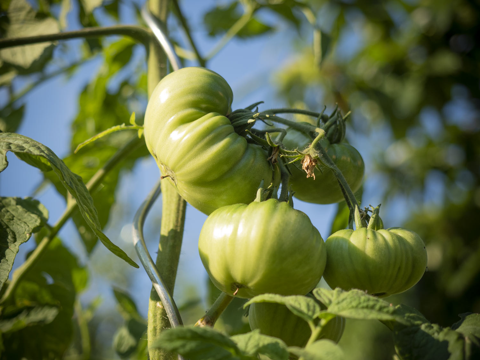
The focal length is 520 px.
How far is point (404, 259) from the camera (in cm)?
29.6
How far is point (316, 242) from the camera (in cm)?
28.1
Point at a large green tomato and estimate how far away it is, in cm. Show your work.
Pixel: (201, 140)
Opposite edges: (165, 77), (237, 202)
Span in pixels = sqrt((237 - 165)**2 + (202 - 77)**2) = 144 px
Physical span ~ 8.7 cm
Distance from the camera = focal length * physical span / span in pixels = 520 * 8.7 / 144 = 31.4 cm
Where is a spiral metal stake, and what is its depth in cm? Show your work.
Pixel: (161, 37)
Opposite edges: (143, 6), (179, 68)
Span in pixels = sqrt((179 - 143)**2 + (68 - 6)**2) = 72 px
Physical span ~ 5.7 cm
Distance from the camera = focal length * physical span / span in pixels = 520 * 5.7 / 72 = 41.2 cm
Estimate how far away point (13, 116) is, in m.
0.570
